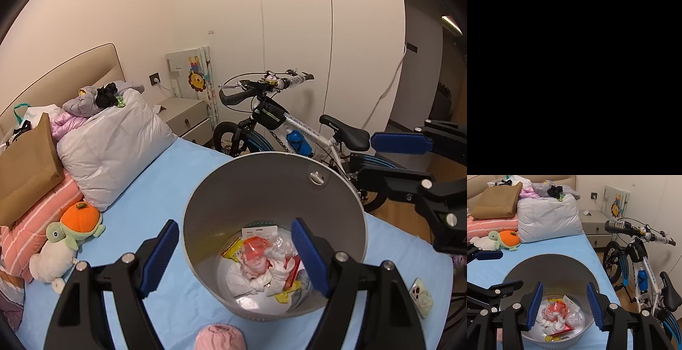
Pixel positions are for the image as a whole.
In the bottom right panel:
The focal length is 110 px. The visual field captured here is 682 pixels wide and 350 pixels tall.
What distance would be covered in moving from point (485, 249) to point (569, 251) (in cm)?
59.5

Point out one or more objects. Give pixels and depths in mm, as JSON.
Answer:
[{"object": "bicycle", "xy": [642, 267], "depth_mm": 686}, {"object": "paper bag", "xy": [499, 202], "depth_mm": 622}, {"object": "turtle plush", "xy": [504, 240], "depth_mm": 656}, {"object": "white tissue", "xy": [558, 323], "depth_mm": 365}, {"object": "orange plastic bag", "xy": [555, 309], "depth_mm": 391}, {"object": "grey round trash bin", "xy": [550, 267], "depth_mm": 325}]

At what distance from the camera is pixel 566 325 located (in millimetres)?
388

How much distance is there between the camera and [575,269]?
1.019 feet

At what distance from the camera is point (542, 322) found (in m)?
0.411

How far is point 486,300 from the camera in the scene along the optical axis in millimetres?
95

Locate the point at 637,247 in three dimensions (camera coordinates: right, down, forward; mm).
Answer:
(427, -95, 671)

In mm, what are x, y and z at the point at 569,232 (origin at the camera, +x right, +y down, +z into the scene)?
(-36, -229, 848)

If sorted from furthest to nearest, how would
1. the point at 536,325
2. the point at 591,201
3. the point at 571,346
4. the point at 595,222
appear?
the point at 591,201 > the point at 595,222 > the point at 536,325 > the point at 571,346

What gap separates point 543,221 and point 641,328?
77.7 cm

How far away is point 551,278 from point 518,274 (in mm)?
122

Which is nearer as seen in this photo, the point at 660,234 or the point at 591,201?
the point at 660,234

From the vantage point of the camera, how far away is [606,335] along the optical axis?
386 millimetres

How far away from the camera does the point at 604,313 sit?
0.264ft

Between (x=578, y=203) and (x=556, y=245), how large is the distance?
2.795ft

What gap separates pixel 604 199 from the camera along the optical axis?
1341 mm

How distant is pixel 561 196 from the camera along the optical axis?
724 mm

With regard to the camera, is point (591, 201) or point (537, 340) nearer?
point (537, 340)
